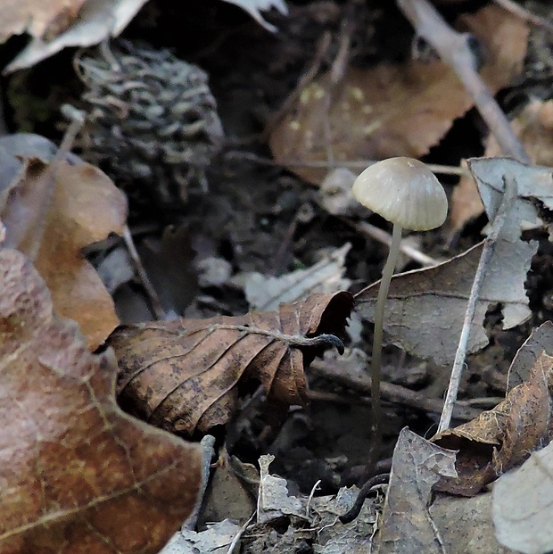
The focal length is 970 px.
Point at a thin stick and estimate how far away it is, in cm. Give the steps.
Pixel: (474, 300)
Edges: (438, 432), (509, 178)
Span in pixels = sqrt((509 - 438)**2 + (432 - 178)**2) = 264 px
Real span ~ 4.4 cm
Distance from the camera = focal length * real span / span in pixels = 970 * 4.4 / 264 = 16.2 cm
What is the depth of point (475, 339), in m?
0.158
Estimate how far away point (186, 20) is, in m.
0.214
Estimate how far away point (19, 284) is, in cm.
13.4
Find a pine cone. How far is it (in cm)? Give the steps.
Pixel: (149, 119)
Edges: (101, 46), (202, 187)
Span in pixels = sqrt((202 - 101)**2 + (187 - 46)**2) = 173 px
Real span ~ 3.5 cm
Distance from the camera = focal length * real span / span in pixels = 970 * 3.5 / 173 = 19.6 cm
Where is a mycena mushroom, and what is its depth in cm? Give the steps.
Pixel: (403, 210)
Edges: (371, 465), (406, 160)
Span in pixels = sqrt((406 - 371)**2 + (465 - 160)**2) = 307 px
Real span ~ 4.6 cm
Distance from the camera = focal length * real span / span in pixels = 970 * 4.6 / 307 = 14.5 cm
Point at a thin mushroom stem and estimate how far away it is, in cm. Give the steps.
Pixel: (377, 346)
Edges: (370, 471), (395, 223)
Span in pixels = sqrt((395 - 370)**2 + (471 - 223)**2) = 249 px
Real span ~ 4.0 cm
Distance from the camera = focal length * real span / span in pixels = 970 * 4.0 / 249 = 15.6 cm
